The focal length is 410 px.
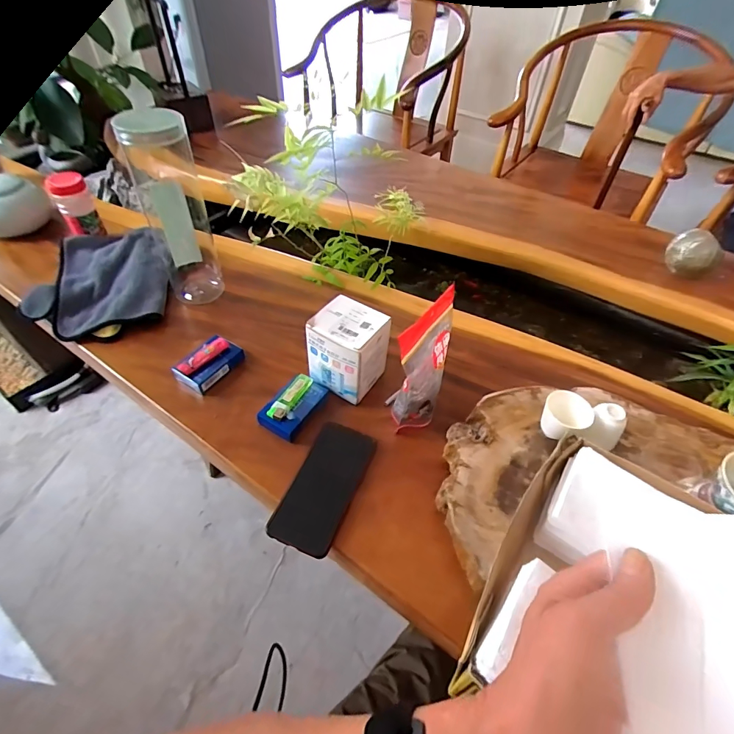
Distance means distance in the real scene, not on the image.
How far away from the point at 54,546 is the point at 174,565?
342 mm

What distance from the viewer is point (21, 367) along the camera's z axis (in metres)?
1.405

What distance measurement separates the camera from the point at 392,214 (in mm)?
912

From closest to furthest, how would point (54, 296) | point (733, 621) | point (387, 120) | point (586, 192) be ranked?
point (733, 621) → point (54, 296) → point (586, 192) → point (387, 120)

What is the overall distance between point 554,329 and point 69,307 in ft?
3.027

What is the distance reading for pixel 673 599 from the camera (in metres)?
0.253

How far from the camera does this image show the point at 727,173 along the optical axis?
1.226 meters

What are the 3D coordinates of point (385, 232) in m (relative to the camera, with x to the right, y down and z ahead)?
(0.040, -0.302, 0.924)

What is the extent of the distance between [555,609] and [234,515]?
1.121 meters

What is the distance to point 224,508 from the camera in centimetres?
122.1

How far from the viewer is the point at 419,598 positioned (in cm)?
43.8

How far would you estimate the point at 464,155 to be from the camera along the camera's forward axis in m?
2.373

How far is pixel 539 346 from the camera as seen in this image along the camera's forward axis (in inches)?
27.54

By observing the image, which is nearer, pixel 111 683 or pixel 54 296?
pixel 54 296

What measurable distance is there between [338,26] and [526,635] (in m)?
2.377

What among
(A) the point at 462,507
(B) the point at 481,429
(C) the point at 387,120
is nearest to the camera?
(A) the point at 462,507

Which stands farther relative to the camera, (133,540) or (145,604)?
(133,540)

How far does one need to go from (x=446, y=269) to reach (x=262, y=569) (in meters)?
0.939

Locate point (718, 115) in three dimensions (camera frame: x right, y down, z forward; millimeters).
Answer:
(1092, -782, 1282)

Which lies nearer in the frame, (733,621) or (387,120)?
(733,621)

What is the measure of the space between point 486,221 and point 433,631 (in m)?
0.882

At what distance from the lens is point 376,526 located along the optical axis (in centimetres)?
48.3

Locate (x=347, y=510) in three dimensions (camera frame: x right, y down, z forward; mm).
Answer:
(-23, 170, 492)
